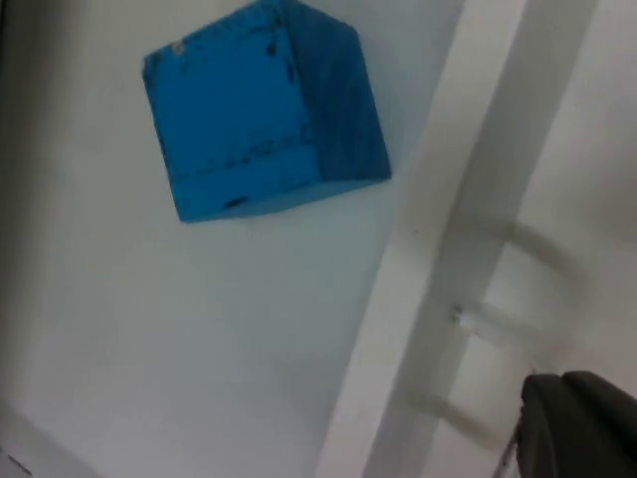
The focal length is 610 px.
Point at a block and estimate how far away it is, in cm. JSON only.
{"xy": [261, 109], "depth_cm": 16.6}
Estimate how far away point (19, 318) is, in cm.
32.1
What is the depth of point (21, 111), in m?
0.297
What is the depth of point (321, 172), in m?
0.162
